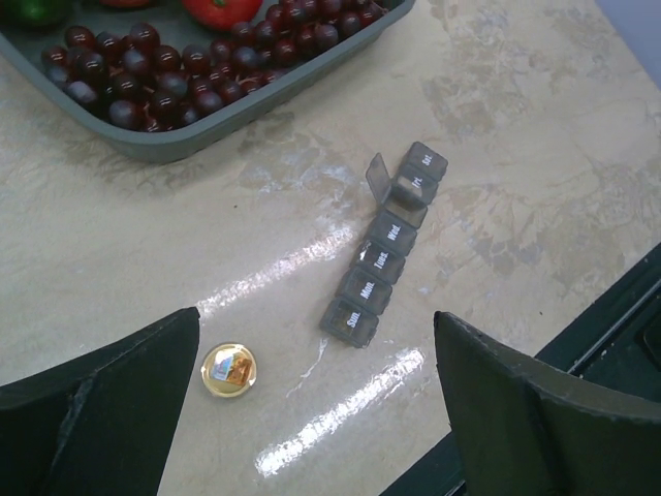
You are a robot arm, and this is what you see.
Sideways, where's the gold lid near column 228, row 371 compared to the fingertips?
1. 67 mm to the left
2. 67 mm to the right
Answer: 1
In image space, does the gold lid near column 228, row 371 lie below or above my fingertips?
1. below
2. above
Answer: 1
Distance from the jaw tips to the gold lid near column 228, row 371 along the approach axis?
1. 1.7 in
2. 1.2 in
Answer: 1
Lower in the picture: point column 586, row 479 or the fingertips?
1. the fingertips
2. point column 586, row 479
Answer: 2
